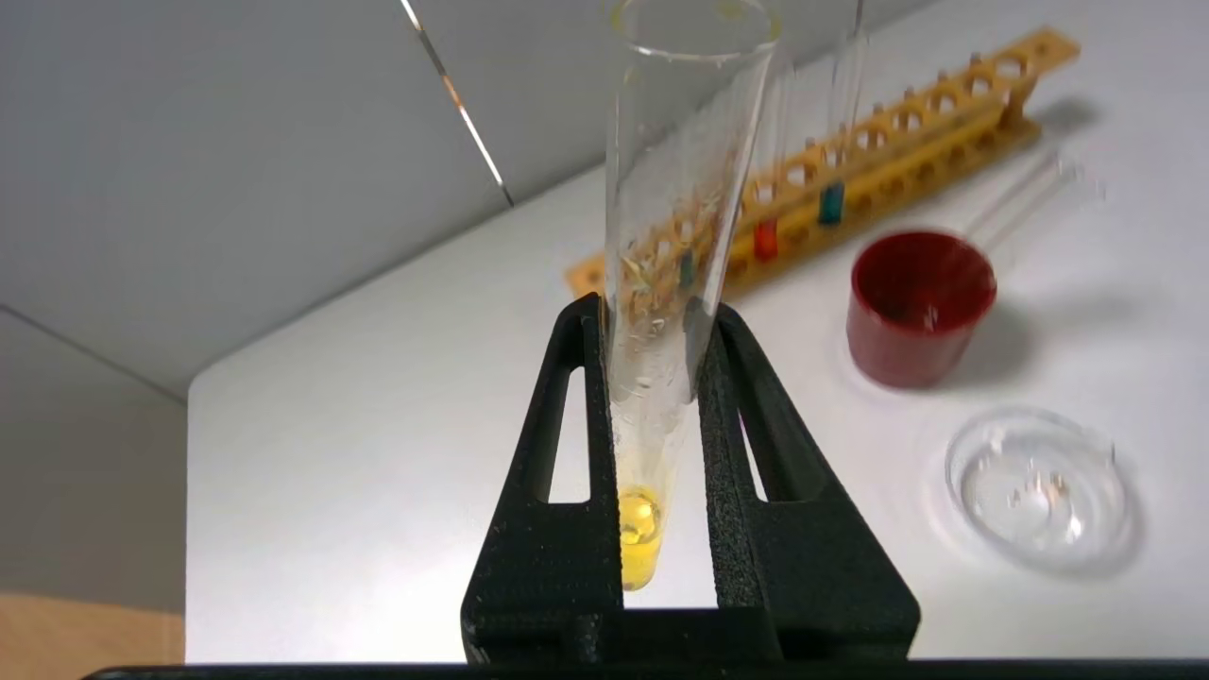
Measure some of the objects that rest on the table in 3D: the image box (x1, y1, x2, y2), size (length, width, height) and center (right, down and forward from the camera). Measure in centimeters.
1. red cup: [846, 230, 996, 388]; [8.1, 8.1, 8.5]; [21.0, -1.6, 41.9] cm

